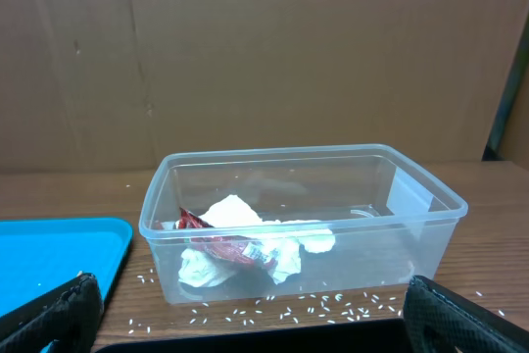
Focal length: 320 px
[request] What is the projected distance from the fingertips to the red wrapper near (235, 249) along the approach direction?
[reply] About 167 mm
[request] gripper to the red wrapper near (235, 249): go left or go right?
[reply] Left
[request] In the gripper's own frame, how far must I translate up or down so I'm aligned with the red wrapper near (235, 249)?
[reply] 114 mm down
